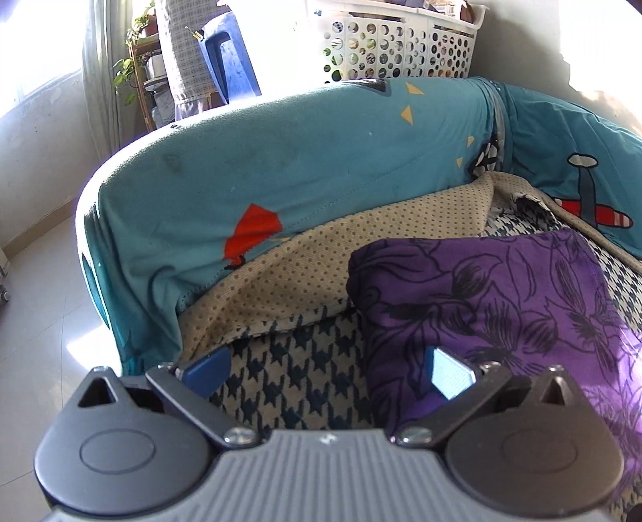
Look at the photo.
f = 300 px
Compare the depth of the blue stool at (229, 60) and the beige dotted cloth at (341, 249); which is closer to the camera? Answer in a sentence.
In this photo, of the blue stool at (229, 60) and the beige dotted cloth at (341, 249), the one closer to the camera is the beige dotted cloth.
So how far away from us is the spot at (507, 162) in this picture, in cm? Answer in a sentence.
The spot at (507, 162) sits 41.8 centimeters from the camera.
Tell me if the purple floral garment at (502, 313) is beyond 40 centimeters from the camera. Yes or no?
No
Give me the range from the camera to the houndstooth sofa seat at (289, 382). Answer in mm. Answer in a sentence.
Measured from the camera, the houndstooth sofa seat at (289, 382) is 208 millimeters away.
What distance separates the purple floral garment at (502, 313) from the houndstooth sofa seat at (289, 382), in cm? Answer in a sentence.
Measured point to point, the purple floral garment at (502, 313) and the houndstooth sofa seat at (289, 382) are 15.8 centimeters apart.
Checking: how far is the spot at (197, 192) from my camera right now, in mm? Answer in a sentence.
In this image, the depth of the spot at (197, 192) is roughly 192 millimeters.
